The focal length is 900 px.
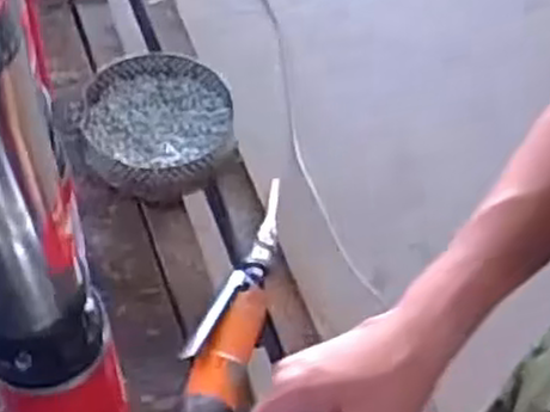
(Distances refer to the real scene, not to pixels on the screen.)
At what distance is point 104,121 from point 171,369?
251mm

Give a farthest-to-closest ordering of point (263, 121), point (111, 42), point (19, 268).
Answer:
point (263, 121) > point (111, 42) > point (19, 268)

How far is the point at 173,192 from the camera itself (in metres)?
0.80

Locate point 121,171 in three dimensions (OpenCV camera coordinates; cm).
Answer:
(-13.3, -3.0, 77.4)

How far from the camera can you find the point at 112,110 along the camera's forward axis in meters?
0.83

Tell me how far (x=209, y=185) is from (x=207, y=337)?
0.17 m

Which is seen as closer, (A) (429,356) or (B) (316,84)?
(A) (429,356)

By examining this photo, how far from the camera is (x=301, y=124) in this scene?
239.8 centimetres

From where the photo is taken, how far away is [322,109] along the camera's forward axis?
242.6 centimetres

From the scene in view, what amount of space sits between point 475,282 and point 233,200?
34.8 cm

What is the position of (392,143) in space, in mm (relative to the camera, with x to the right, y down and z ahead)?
(310, -164, 2431)

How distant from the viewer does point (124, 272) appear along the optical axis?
761mm

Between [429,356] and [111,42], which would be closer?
[429,356]

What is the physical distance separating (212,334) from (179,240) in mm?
127

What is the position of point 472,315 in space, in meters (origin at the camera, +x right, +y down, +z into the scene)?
(0.105, 0.059, 0.491)

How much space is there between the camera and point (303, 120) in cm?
239.5

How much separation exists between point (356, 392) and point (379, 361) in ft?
0.07

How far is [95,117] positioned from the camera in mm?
823

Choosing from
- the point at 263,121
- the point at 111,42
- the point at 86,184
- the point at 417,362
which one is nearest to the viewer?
the point at 417,362

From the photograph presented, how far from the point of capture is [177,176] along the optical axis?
2.589ft

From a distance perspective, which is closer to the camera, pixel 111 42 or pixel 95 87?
pixel 95 87

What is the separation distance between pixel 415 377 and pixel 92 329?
18.2cm

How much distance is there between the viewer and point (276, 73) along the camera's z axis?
94.46 inches
